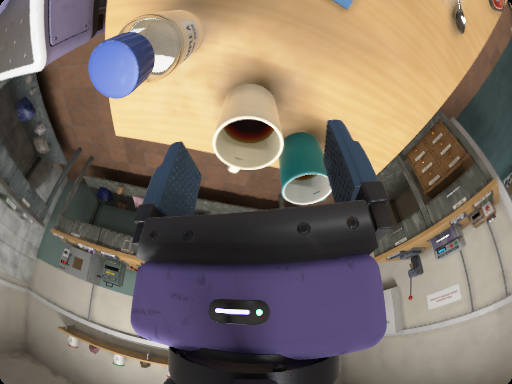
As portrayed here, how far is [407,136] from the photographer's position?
11.32 inches

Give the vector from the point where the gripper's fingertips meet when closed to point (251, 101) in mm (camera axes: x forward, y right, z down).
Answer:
(69, -5, -72)

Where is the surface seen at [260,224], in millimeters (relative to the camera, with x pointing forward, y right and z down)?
(67, 2, 11)

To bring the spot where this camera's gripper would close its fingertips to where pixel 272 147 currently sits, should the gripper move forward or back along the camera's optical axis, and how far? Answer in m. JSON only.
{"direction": "forward", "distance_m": 0.108}

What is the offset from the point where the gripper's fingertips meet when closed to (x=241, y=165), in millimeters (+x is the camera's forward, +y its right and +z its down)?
(111, -18, -4)

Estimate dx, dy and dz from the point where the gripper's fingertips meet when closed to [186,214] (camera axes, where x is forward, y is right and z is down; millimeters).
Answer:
(-10, -45, 44)

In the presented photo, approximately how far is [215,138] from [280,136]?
0.229ft

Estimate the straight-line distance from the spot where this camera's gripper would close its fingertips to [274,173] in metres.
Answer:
1.602

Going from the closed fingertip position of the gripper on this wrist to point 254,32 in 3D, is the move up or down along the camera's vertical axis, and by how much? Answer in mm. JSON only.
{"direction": "up", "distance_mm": 164}

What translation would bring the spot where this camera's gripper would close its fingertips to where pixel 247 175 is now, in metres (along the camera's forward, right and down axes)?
(1.610, -0.078, -0.122)

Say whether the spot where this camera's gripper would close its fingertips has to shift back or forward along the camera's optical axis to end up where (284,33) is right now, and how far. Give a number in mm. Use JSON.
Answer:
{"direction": "forward", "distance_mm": 46}

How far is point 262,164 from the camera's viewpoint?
235 millimetres

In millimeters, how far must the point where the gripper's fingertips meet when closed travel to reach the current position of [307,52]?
177

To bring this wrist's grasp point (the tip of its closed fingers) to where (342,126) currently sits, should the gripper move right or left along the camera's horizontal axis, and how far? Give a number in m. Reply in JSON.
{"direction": "right", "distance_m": 0.050}

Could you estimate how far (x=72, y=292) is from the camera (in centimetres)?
111.7

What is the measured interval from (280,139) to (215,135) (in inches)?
2.75

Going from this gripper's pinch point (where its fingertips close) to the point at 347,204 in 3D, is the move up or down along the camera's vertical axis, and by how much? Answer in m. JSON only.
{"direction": "down", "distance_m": 0.034}

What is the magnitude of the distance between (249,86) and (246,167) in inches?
4.28

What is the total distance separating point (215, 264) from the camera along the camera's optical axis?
0.209 feet

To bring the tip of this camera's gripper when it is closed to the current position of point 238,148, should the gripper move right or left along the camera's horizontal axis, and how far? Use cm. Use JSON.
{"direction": "left", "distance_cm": 2.4}
